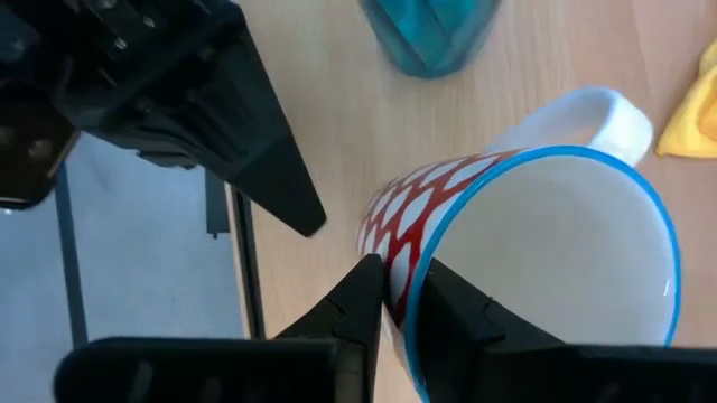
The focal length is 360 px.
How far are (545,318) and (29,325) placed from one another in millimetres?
1917

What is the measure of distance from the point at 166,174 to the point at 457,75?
1.365 meters

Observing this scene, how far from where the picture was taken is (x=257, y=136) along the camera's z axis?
0.421ft

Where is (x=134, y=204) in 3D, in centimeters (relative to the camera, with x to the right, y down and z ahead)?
(-84.8, -0.3, 134.7)

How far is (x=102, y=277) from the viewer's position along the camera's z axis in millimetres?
1356

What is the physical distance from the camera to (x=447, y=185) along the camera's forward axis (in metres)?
0.093

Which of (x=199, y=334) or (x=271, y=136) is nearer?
(x=271, y=136)

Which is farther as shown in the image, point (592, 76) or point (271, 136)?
point (592, 76)

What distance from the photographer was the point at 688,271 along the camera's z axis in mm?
311

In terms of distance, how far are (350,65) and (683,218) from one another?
1.042 feet

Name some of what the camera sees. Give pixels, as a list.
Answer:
- handle (593,118)

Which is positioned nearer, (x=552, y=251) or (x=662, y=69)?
(x=552, y=251)

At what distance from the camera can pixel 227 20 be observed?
0.114 meters

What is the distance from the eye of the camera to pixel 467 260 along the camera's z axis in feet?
0.378

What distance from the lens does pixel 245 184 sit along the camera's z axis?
12.8 centimetres

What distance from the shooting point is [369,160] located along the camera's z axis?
0.217 metres

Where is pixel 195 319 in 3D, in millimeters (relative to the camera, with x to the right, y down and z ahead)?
(-592, 408, 1285)
